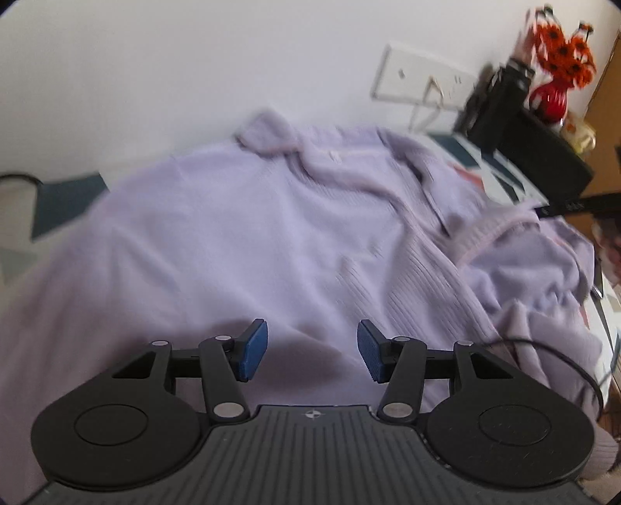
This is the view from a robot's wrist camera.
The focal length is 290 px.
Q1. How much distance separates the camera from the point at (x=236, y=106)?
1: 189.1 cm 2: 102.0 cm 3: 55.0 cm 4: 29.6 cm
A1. 4

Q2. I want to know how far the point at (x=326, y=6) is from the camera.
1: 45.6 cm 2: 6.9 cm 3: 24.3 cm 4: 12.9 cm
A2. 3

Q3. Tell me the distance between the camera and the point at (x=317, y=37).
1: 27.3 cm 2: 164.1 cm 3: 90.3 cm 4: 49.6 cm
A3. 1

